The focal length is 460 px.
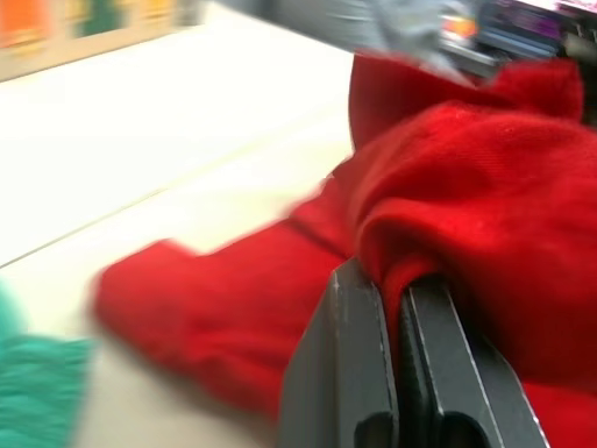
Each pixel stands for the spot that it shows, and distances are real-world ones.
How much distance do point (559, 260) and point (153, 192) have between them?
271mm

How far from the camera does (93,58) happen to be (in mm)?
473

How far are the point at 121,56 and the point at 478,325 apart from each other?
0.513 meters

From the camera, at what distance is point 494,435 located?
5.4 cm

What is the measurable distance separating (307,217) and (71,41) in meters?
0.310

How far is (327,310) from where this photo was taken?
0.070m

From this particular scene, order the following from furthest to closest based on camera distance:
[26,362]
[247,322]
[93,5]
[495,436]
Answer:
1. [93,5]
2. [247,322]
3. [26,362]
4. [495,436]

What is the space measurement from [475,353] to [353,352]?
0.017m

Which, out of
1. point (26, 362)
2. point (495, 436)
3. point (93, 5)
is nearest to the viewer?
point (495, 436)

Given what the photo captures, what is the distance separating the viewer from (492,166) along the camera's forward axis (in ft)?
0.252

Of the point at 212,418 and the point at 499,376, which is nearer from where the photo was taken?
the point at 499,376

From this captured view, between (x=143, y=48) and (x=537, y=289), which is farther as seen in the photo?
(x=143, y=48)

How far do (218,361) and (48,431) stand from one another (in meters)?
0.060

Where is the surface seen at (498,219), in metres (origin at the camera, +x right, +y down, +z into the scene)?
(0.031, -0.001, 0.070)

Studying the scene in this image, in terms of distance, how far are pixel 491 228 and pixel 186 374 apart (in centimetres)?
15.3

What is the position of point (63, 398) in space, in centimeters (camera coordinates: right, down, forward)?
(-7.9, 5.9, 15.6)

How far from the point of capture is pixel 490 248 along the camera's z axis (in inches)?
2.56

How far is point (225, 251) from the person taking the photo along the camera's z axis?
0.785 ft

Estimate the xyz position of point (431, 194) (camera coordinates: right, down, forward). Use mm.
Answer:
(23, -5, 79)

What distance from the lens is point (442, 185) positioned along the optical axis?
7.8 centimetres

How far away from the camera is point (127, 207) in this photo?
280mm

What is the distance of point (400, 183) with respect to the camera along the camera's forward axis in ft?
0.267

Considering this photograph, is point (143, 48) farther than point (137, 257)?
Yes
